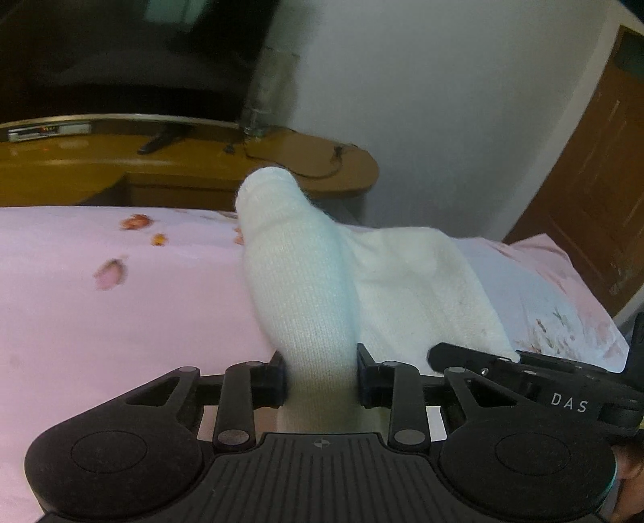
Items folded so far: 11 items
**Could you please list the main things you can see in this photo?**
I can see a white knitted sock-like item in a black gripper, a pink floral sheet, a dark screen on a wooden stand, and a brown door.

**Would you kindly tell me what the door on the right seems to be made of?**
Brown wood

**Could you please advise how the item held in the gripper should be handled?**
Gently, without stretching the fabric

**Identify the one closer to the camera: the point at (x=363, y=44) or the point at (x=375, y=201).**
point at (x=363, y=44)

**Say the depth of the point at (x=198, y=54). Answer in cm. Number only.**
48.6

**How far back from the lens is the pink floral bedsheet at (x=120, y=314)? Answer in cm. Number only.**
22.1

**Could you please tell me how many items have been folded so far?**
11 items

